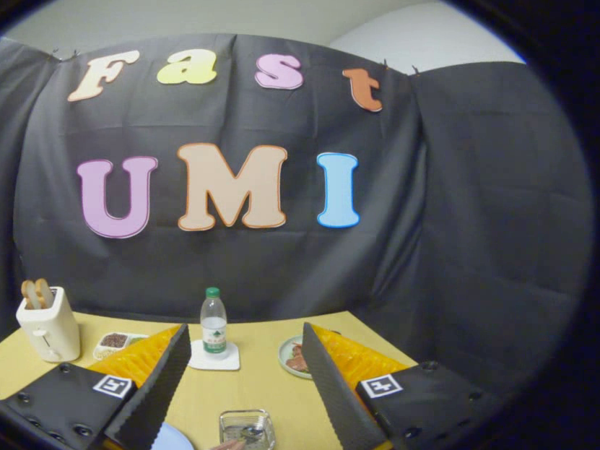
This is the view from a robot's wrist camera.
Input: Camera distance of point (285, 211)? Use a full sentence.
Output: The camera sees point (285, 211) at a depth of 31.0 inches.
Input: Tell me how far it is between point (61, 227) and point (285, 211). Use a full sentence.
Output: A straight line from point (61, 227) to point (285, 211) would be 31.6 inches long.
Input: How far away from the viewer does point (237, 167) sit? Use a full sentence.
Output: From the viewpoint of this photo, point (237, 167) is 28.4 inches away.
Input: Let me know the depth of point (393, 100). Use a full sentence.
Output: The distance between the lens and point (393, 100) is 36.6 inches.
Input: Point (134, 188) — depth? Use a full sentence.
Output: From the viewpoint of this photo, point (134, 188) is 23.5 inches away.
Input: How much extra distance from the camera does point (337, 271) have compared with point (132, 220)? Use a full sentence.
Output: The depth of point (337, 271) exceeds that of point (132, 220) by 9.8 inches.
Input: How far is point (61, 227) from me, looking through this camera? Use a full sentence.
Output: The estimated depth of point (61, 227) from the camera is 19.5 inches.
